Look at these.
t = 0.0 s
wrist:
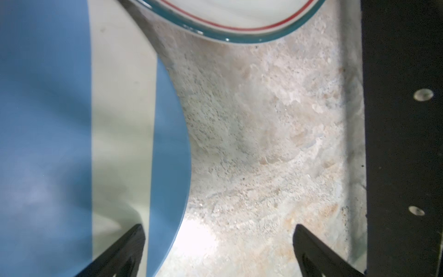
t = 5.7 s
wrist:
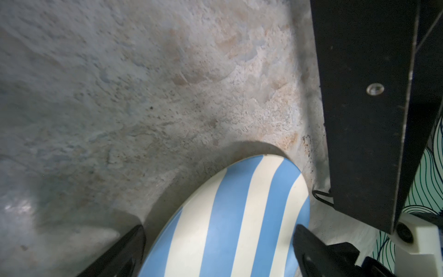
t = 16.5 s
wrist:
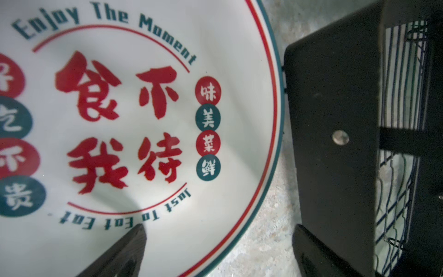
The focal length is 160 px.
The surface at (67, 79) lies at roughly 7.3 cm from the camera.
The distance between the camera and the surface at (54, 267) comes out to 8.0 cm.
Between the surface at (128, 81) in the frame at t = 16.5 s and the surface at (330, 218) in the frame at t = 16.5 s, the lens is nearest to the surface at (128, 81) in the frame at t = 16.5 s.
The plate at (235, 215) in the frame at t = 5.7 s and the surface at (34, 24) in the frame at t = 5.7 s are 15.0 cm apart.
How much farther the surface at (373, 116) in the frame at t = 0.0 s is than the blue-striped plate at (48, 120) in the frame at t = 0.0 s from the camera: 6.9 cm.
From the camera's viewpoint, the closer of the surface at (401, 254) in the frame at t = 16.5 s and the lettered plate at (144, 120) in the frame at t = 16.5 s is the lettered plate at (144, 120) in the frame at t = 16.5 s.
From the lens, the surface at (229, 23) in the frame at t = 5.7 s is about 10.5 cm away.
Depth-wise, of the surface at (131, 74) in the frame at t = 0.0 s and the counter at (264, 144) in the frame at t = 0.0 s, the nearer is the surface at (131, 74) in the frame at t = 0.0 s.
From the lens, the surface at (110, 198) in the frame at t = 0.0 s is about 8.5 cm away.
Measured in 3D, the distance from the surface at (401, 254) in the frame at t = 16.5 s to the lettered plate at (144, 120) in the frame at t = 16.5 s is 51.7 cm.
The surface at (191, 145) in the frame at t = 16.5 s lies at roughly 10.4 cm from the camera.
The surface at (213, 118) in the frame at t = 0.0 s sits 10.9 cm from the camera.
